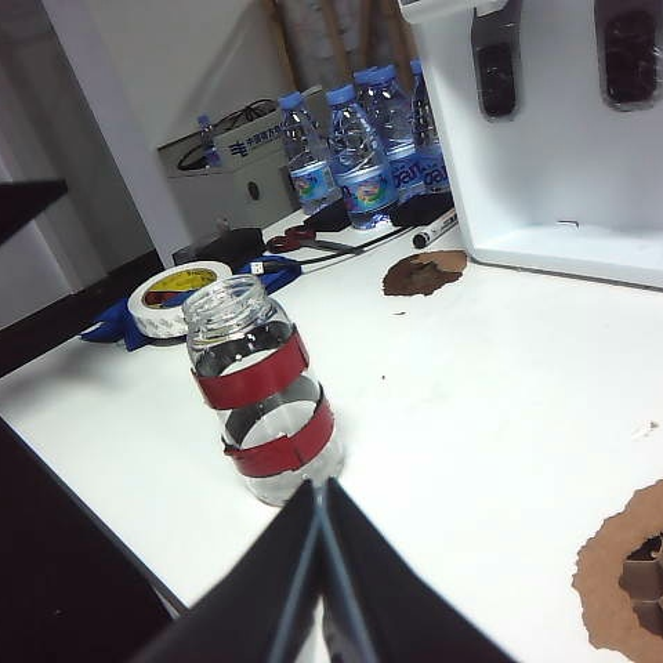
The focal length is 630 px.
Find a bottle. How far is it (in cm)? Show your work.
Position in the image: (359, 165)
Edge pixels: (331, 90), (380, 220)
Size in the image = √((380 - 331)² + (220 - 90)²) = 139 px
Real size ≈ 15.8 cm
Depth = focal length · real size / size in the image = 630 · 15.8 / 139 = 71.6 cm
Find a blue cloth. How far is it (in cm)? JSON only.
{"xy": [113, 325], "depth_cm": 73.4}
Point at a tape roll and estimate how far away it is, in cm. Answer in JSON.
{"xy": [156, 321], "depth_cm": 63.5}
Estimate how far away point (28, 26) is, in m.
3.779
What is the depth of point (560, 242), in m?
0.503
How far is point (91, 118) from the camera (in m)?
4.057
